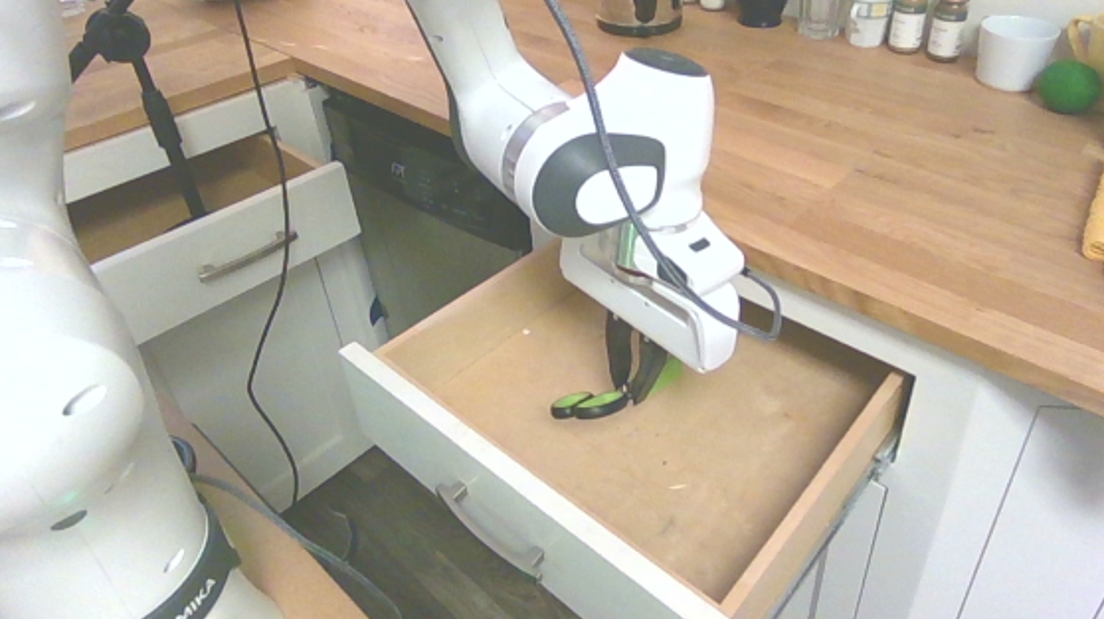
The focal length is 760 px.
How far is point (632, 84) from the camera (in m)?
0.568
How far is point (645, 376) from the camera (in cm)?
72.6
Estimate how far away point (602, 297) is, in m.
0.725
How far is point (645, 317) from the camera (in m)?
0.685
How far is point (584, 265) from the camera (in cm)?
73.1
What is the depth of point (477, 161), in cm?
60.9
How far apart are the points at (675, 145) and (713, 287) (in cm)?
12.2
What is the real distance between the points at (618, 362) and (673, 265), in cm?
17.7
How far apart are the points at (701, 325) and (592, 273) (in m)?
0.142
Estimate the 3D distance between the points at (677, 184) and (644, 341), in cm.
17.7
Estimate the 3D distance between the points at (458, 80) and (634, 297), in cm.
24.8
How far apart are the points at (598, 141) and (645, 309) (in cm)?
20.2
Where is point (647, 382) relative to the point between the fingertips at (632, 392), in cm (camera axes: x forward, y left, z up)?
-2.8, -1.5, 1.6
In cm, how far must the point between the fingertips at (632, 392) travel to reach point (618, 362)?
3.9
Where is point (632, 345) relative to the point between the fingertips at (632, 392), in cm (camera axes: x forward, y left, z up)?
-1.9, 0.0, 5.1
